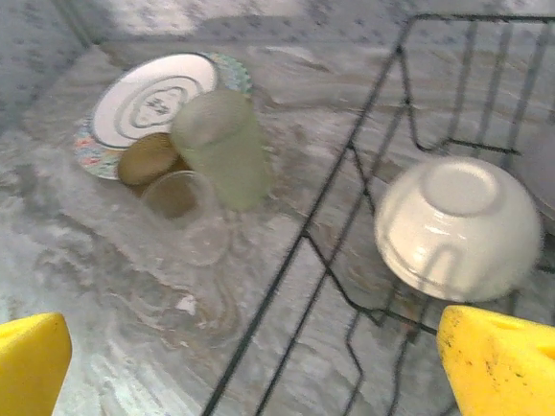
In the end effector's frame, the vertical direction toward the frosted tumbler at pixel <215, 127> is down.
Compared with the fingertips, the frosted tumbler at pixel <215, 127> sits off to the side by 0.030 m to the left.
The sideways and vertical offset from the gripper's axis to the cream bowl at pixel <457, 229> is 0.136 m to the right and 0.057 m down.
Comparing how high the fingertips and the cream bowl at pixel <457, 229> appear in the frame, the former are lower.
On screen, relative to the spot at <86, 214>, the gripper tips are lower.
